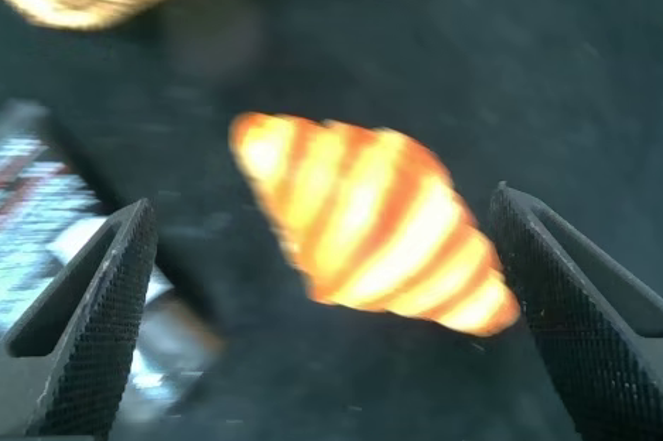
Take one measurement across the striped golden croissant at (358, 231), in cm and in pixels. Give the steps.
Physical span ≈ 7.7 cm
Opposite edges: (298, 268), (448, 176)
Apparent span = √((448 - 298)² + (268 - 176)²) = 176 px
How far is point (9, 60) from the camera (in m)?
0.192
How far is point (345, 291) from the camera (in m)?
0.188
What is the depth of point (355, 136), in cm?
19.6
